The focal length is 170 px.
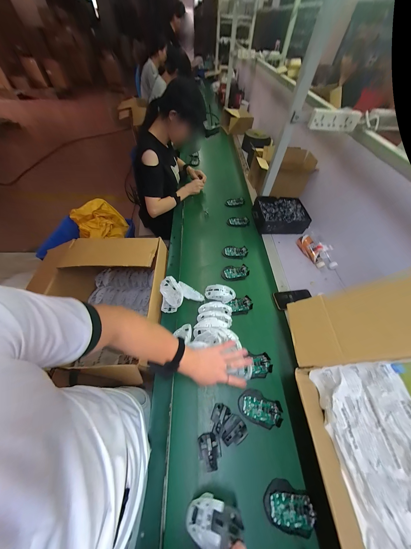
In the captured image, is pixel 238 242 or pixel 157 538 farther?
pixel 238 242

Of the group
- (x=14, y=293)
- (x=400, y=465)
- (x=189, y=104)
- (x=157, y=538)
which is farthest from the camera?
(x=189, y=104)

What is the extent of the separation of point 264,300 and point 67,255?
2.758ft

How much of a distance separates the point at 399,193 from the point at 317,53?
0.662 meters

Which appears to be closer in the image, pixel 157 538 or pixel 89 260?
pixel 157 538

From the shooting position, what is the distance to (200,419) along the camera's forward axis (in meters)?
0.466

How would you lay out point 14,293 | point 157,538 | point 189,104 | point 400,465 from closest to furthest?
point 14,293, point 400,465, point 157,538, point 189,104

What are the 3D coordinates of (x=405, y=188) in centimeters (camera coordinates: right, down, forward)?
(86.9, -37.2, 75.6)

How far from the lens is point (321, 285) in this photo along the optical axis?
721 millimetres

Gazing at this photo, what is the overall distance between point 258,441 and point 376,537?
0.236m

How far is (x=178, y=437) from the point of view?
0.446 m

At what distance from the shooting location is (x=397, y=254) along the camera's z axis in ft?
2.807

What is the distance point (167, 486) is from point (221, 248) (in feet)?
2.466

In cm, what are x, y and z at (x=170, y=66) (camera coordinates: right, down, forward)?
(-22.4, -131.0, 110.1)

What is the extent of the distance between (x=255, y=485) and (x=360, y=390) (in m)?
0.344

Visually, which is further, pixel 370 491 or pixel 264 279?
pixel 264 279

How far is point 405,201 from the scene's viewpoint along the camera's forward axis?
77.7 centimetres

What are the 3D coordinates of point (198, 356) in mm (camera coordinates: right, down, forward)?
(-16, 205, 435)

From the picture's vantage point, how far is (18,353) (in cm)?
16.7

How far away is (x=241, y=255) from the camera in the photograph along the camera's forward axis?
783mm

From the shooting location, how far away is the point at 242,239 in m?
0.857

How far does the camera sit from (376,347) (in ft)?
1.115

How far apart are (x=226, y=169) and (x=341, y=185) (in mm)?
869
